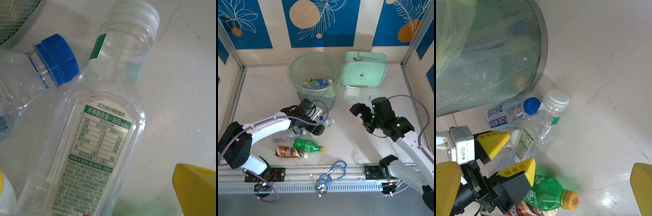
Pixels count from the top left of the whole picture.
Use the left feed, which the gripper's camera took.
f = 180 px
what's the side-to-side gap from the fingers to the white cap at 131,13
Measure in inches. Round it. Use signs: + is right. 1
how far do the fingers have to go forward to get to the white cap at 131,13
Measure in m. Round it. 0.07
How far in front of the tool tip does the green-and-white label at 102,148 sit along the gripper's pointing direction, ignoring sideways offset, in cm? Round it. 1
